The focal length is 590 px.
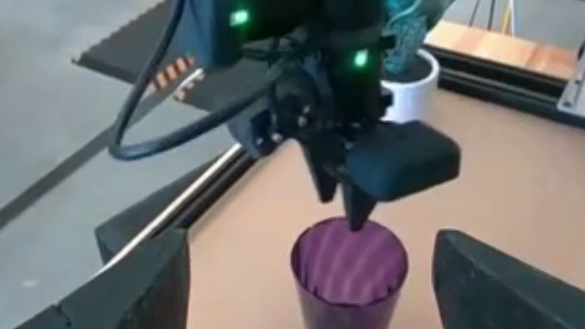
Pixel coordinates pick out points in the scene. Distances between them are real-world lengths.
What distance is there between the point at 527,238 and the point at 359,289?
0.263 metres

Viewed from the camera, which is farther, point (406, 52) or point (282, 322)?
point (406, 52)

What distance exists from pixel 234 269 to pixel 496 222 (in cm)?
31.4

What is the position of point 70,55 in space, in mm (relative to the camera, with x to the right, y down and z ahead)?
(-1116, -545, 2894)

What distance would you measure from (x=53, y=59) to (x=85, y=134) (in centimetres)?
68.8

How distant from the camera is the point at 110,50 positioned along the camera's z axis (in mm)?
2918

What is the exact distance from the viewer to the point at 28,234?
1.970m

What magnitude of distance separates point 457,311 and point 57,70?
117.18 inches

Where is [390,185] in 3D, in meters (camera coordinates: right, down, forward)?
(0.056, 0.012, 0.348)

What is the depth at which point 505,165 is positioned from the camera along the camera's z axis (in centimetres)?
79.2

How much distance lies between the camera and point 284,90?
362 millimetres

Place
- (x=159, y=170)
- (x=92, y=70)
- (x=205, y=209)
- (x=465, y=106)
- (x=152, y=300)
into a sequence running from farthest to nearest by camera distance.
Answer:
1. (x=92, y=70)
2. (x=159, y=170)
3. (x=465, y=106)
4. (x=205, y=209)
5. (x=152, y=300)

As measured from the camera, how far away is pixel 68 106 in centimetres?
256.3

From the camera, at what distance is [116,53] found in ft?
9.521

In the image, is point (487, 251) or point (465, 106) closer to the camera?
point (487, 251)

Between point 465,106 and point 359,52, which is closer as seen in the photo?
point 359,52

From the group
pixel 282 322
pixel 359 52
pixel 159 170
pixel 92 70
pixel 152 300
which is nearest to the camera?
pixel 152 300

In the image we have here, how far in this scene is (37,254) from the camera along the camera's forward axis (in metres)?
1.907

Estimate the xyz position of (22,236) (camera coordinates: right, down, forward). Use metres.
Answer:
(-0.922, 0.246, 1.970)

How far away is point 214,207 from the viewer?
727mm

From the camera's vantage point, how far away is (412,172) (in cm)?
34.6

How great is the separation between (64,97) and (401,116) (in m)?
2.177

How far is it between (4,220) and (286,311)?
173.8 cm
